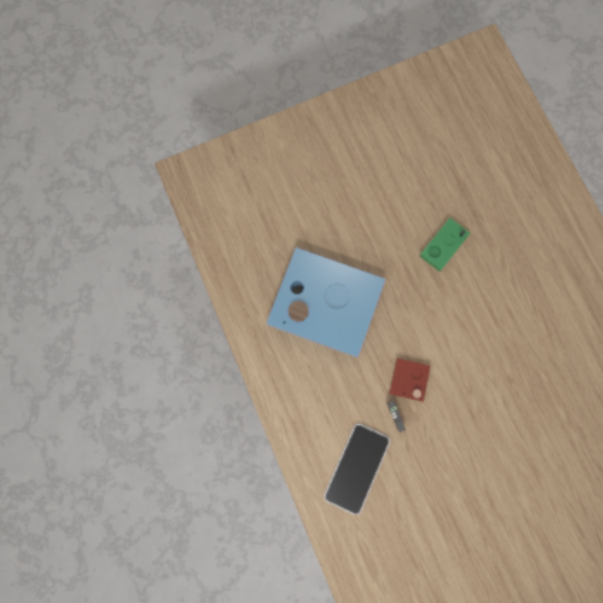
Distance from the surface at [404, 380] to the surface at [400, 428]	8.7 cm
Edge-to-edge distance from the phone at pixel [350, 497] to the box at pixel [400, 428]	2.1 cm
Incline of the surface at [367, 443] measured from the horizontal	0 deg
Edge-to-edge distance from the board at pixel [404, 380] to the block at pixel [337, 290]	6.9 cm
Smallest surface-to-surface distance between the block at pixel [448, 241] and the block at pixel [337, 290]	8.7 cm
